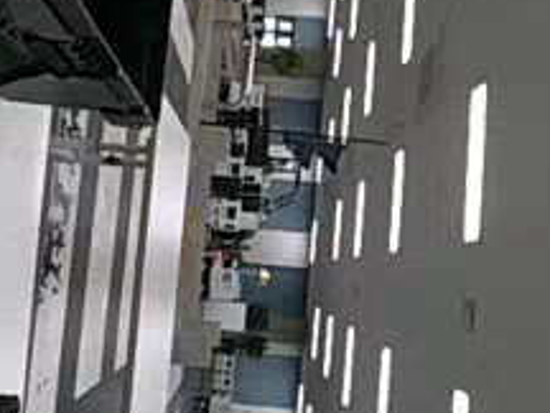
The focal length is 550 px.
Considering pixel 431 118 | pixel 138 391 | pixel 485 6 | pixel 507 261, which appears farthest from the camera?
pixel 431 118

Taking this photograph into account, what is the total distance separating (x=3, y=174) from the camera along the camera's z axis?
0.53 meters

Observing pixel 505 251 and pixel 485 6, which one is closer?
pixel 505 251

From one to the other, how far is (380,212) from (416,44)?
7.637 feet

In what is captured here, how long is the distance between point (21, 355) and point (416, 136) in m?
6.39

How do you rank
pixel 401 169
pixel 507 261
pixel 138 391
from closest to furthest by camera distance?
pixel 138 391 < pixel 507 261 < pixel 401 169

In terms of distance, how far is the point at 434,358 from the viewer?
5188 mm

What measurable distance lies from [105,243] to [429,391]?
133.87 inches

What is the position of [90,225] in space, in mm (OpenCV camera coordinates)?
(-1106, 116, 3230)

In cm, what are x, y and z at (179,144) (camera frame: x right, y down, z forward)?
(-28.7, -18.5, 164.2)

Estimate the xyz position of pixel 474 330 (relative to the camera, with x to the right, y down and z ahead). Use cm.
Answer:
(153.6, 96.1, 436.1)

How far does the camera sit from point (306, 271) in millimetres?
13130

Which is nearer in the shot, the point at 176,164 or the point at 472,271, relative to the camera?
the point at 176,164

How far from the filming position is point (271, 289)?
42.960ft

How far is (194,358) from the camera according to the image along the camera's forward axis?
6.74 metres

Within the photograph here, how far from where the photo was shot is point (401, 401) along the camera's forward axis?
6056 millimetres

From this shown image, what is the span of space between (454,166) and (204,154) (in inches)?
124.60

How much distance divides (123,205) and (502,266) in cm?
273.7

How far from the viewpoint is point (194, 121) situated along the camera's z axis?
658.4 centimetres

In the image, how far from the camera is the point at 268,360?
12.85 m

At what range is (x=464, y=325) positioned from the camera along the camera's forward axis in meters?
4.56

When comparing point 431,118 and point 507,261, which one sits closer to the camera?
point 507,261

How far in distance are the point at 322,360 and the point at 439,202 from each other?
7018 millimetres
